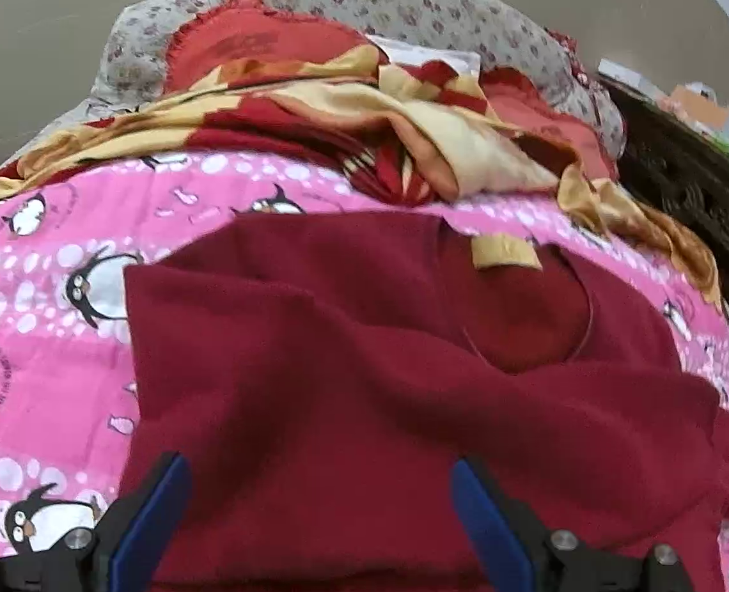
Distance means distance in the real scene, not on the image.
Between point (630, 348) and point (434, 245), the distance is 14.4 cm.
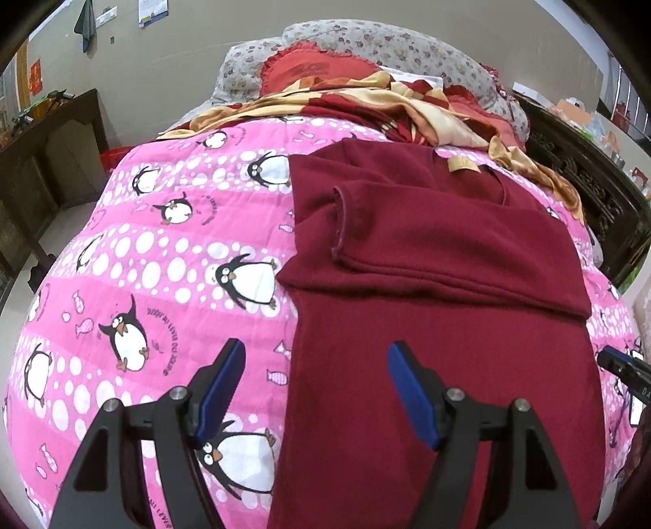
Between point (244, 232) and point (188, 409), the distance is 17.8 cm.
